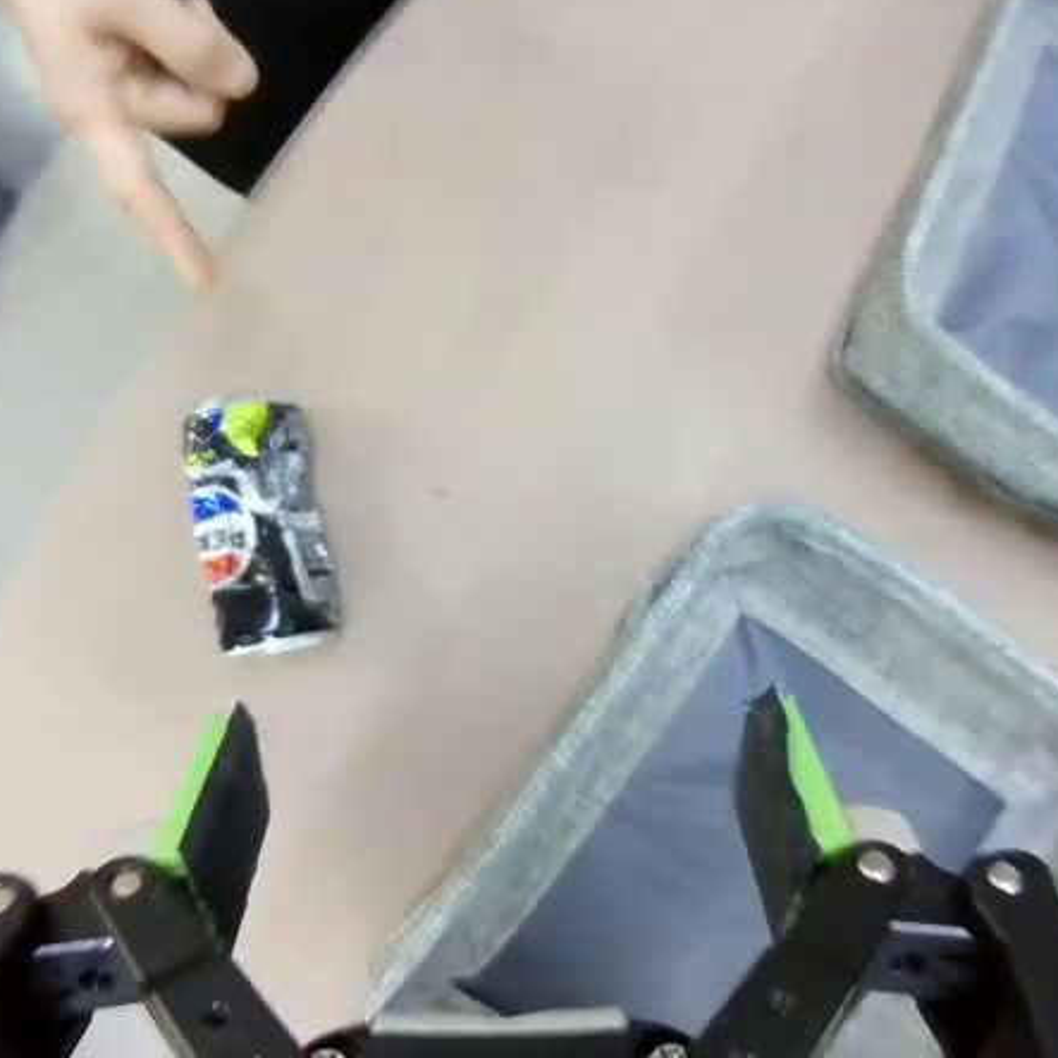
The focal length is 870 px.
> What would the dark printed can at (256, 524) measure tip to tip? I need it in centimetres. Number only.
10.5
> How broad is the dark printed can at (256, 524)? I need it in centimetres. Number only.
5.9
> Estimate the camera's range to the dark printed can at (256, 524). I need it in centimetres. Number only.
35.6
